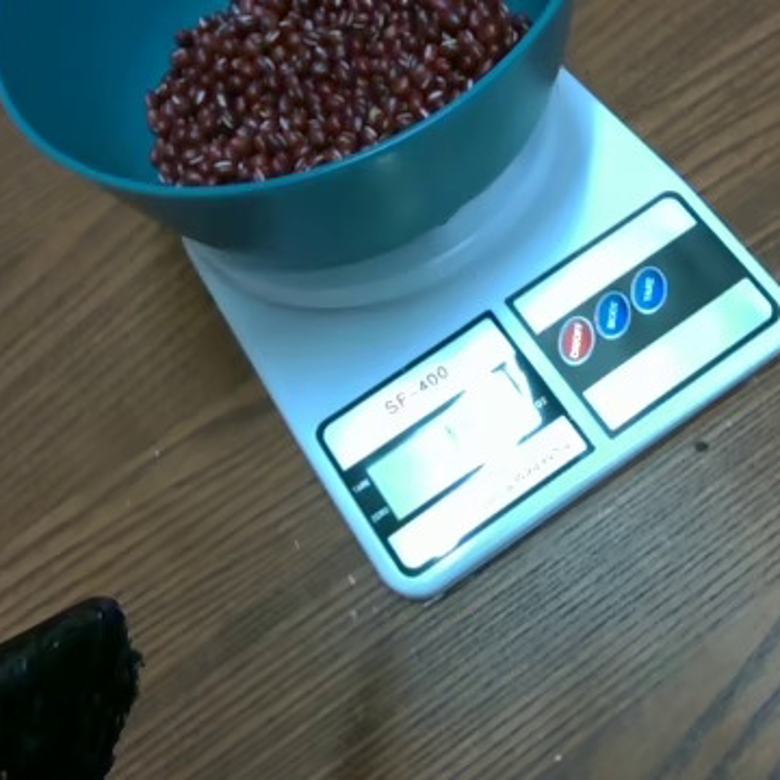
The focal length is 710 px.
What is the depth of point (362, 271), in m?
0.216
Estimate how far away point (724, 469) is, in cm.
21.9
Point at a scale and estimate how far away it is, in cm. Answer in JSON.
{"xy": [484, 360], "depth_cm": 22.2}
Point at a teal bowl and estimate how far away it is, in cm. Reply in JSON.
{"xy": [79, 53], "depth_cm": 21.7}
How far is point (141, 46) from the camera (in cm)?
24.0
